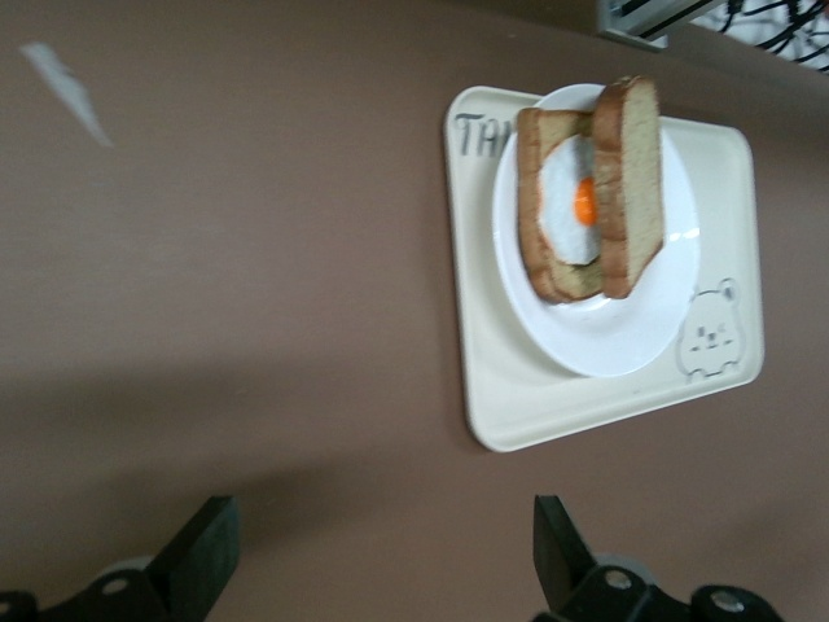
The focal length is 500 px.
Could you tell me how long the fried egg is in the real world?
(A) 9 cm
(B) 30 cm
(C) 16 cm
(A) 9 cm
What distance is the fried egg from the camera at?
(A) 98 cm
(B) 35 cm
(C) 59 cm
(B) 35 cm
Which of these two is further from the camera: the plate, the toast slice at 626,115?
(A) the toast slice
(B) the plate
(B) the plate
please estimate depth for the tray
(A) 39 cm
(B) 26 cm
(A) 39 cm
